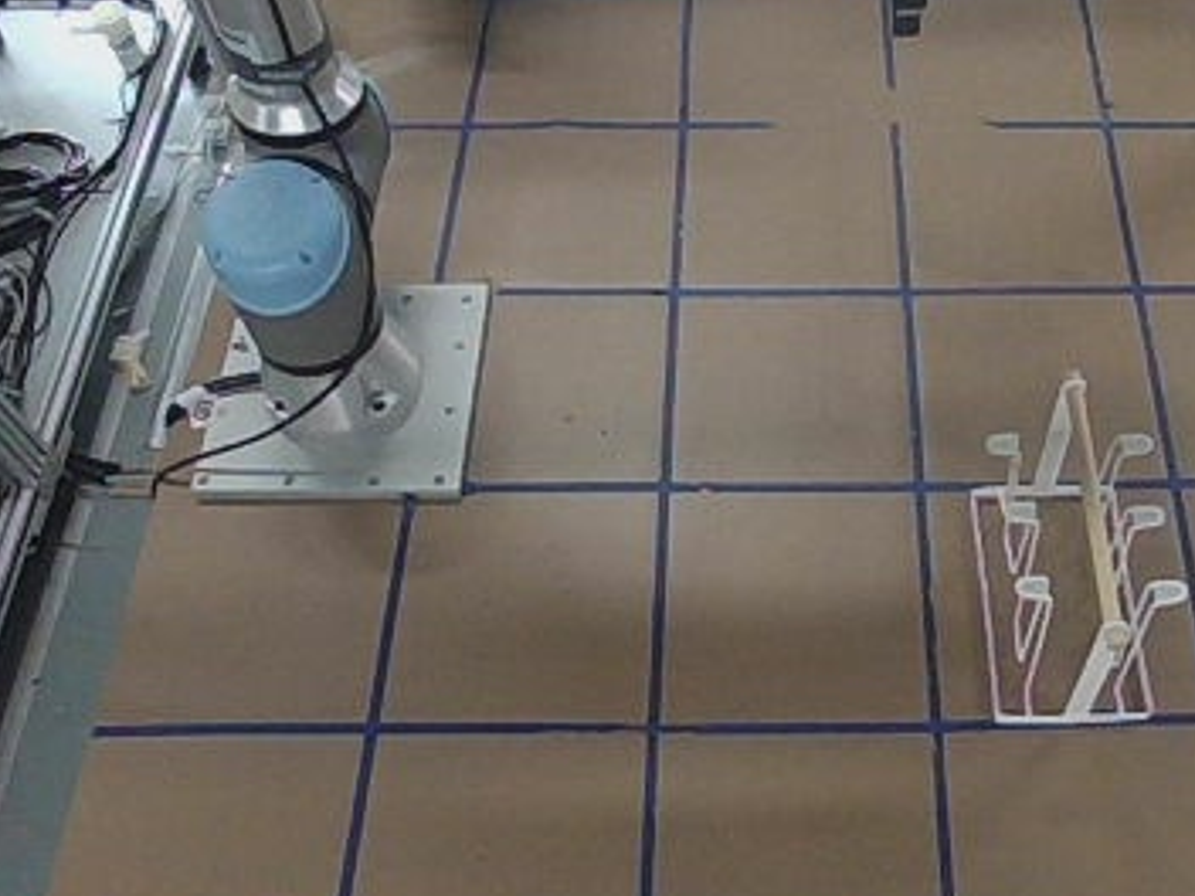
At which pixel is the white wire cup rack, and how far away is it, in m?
(1067, 612), 1.111 m
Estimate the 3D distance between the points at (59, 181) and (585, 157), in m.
1.432
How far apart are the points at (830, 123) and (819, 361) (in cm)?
34.1
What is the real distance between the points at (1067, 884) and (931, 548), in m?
0.321
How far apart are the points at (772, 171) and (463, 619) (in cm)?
61.9
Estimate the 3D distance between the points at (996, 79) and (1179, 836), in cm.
90.1
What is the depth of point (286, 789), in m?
1.036
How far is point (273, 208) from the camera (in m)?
1.032
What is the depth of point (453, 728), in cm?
106.4
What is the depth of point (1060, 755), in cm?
105.0
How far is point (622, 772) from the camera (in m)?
1.044
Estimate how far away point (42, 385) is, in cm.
205.8
